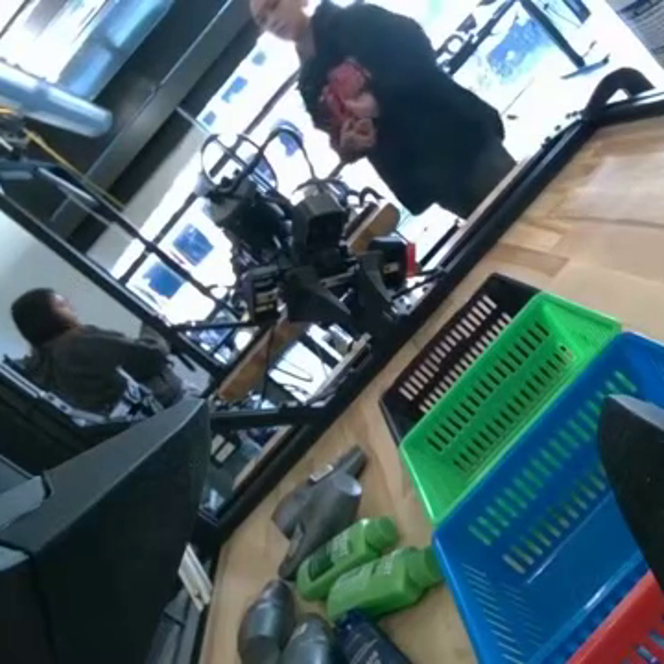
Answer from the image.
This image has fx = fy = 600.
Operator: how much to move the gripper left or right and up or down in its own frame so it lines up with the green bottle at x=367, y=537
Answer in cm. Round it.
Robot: left 1, down 26
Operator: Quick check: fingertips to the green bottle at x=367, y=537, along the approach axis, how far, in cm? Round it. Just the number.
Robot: 29
